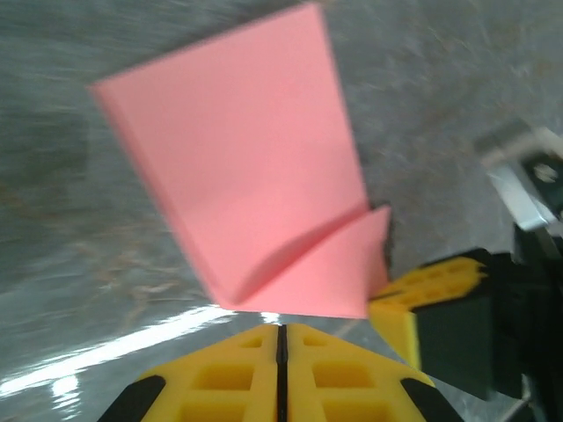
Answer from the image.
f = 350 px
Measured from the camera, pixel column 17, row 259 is 10.7 centimeters away.
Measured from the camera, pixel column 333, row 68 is 16.5 centimeters away.
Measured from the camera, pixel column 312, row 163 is 16.7 centimeters away.
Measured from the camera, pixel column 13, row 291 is 10.8 centimeters away.
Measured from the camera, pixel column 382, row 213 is 19.9 centimeters away.
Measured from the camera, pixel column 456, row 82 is 22.4 centimeters away.
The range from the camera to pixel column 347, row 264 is 18.7 centimeters.
